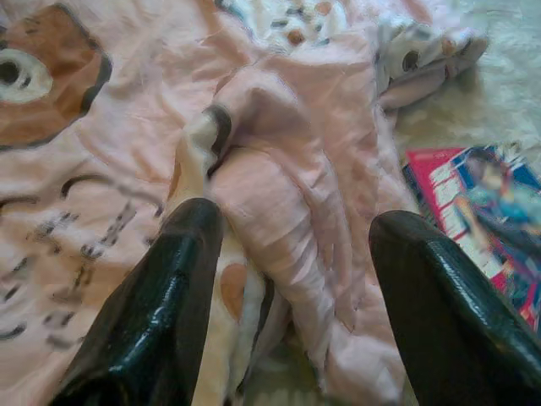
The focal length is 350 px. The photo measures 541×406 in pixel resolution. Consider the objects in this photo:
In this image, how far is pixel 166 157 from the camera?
0.290 metres

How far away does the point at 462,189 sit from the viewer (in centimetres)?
32.9

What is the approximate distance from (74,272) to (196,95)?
0.660 feet

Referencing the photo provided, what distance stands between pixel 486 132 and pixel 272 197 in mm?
342

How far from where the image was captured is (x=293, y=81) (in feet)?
0.874

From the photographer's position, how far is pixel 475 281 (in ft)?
0.205

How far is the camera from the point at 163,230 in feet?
0.264

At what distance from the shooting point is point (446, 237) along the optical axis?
7.6 centimetres

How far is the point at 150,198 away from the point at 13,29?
0.232m

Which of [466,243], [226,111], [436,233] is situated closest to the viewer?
[436,233]

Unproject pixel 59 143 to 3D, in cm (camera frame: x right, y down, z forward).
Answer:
(-16.7, -4.9, 26.7)

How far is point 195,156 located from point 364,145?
145mm

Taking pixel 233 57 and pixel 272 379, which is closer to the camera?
pixel 272 379

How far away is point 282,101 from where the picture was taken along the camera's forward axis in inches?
8.12

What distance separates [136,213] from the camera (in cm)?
25.2

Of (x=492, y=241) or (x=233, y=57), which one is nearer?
(x=492, y=241)

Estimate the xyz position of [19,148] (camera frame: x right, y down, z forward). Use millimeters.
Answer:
(-193, -44, 259)

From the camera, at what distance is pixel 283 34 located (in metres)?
0.416

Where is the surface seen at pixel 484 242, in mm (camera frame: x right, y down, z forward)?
(187, 32, 298)

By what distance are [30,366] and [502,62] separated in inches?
25.58

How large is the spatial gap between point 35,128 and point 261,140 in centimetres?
19.8

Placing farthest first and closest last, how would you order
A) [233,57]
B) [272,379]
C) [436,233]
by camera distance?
[233,57] → [272,379] → [436,233]
